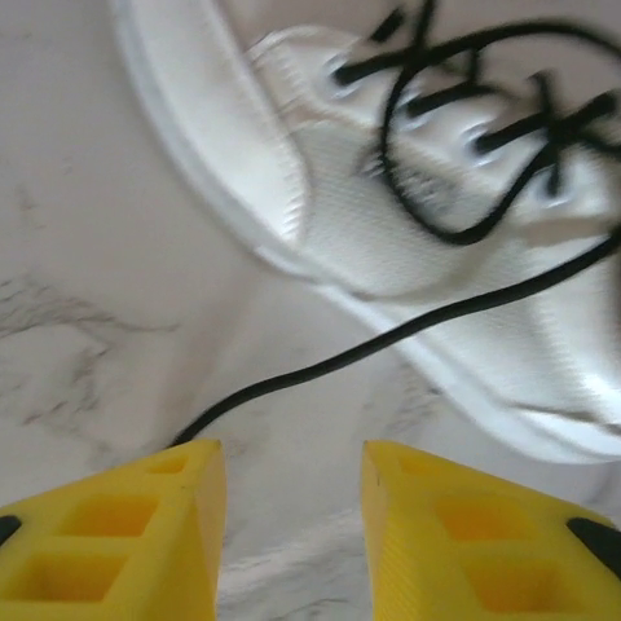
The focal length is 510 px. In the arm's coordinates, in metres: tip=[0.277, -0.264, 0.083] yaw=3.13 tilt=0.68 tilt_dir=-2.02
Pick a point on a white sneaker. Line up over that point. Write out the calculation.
White sneaker: at (576, 371)
Going straight down, the gripper lands at: (221, 418)
Offset right in the picture ≈ 0.082 m
Offset up in the picture ≈ 0.017 m
Picture right, in the arm's axes = (cos(yaw), sin(yaw)) = (cos(3.13), sin(3.13)) = (-1.000, 0.012)
Picture up, in the arm's axes = (-sin(yaw), cos(yaw)) = (-0.012, -1.000)
Move = offset right * picture right + offset up * picture up = 0.082 * (-1.000, 0.012) + 0.017 * (-0.012, -1.000) = (-0.082, -0.016) m
New position = tip + move = (0.277, -0.264) + (-0.082, -0.016) = (0.195, -0.280) m
Distance to move = sqrt((-0.082)^2 + (-0.016)^2) = 0.084 m
Already lined up (within 0.02 m)? 0.084 >= 0.02, so no
